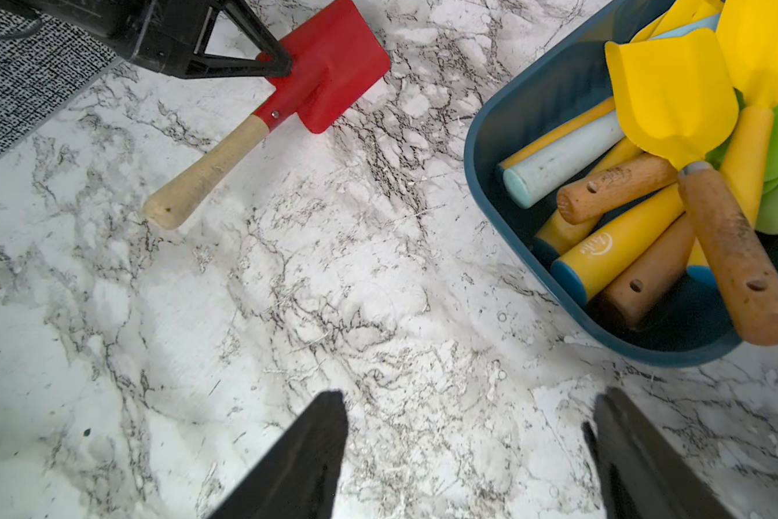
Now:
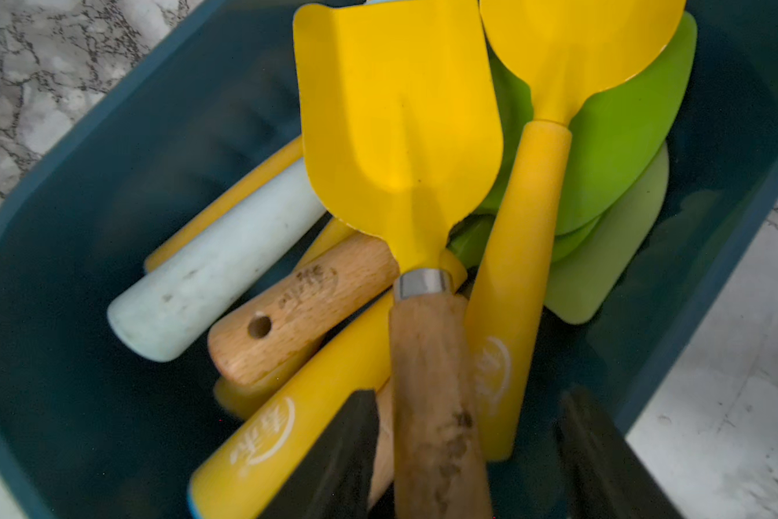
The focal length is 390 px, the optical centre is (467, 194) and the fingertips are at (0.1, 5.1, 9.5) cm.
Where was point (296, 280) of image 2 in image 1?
[606, 172]
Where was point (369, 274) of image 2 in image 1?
[648, 176]
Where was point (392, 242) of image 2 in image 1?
[669, 156]
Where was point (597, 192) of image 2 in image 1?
out of view
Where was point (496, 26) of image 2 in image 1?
[726, 52]
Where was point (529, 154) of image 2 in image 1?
[748, 123]
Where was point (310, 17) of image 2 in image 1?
[611, 47]
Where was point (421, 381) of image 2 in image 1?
[716, 199]
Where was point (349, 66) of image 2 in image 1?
[634, 70]
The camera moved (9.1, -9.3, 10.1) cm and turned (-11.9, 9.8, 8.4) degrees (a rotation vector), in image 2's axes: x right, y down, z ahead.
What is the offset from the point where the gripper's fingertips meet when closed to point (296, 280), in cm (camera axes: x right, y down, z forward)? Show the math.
Same point in image 1: (606, 172)
Lens distortion: small
With the camera's turn undone = (606, 172) rotated by (11.9, -9.8, -8.4) degrees = (528, 76)
Disparity in x = 528 - 296 = 232 px
Pixels from centre = 528 - 467 = 61 px
Depth = (focal length * move right - pixels from centre * move ahead) / disparity = (390 * 9.1 - 61 * 10.1) / 232 = (3549 - 616.1) / 232 = 2932.9 / 232 = 12.6 cm
Right of the camera ≈ -5.6 cm
Down from the camera ≈ 2.6 cm
Offset = (right, down, depth) - fingertips = (-5.6, 2.6, 12.6) - (0.1, 5.1, 9.5) = (-5.7, -2.5, 3.1) cm
Between the fingers? no
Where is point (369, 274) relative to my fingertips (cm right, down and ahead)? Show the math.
Same point in image 1: (648, 176)
Lens distortion: small
With the camera's turn undone = (648, 176) rotated by (11.9, -9.8, -8.4) degrees = (567, 75)
Disparity in y = 75 - 274 = -199 px
Pixels from centre = 75 - 194 = -119 px
Depth = (focal length * move down - pixels from centre * move ahead) / disparity = (390 * (-9.3) - (-119) * 10.1) / (-199) = (-3627 - (-1201.9)) / (-199) = -2425.1 / (-199) = 12.2 cm
Right of the camera ≈ -3.1 cm
Down from the camera ≈ 2.3 cm
Offset = (right, down, depth) - fingertips = (-3.1, 2.3, 12.2) - (0.1, 5.1, 9.5) = (-3.2, -2.8, 2.7) cm
Between the fingers? no
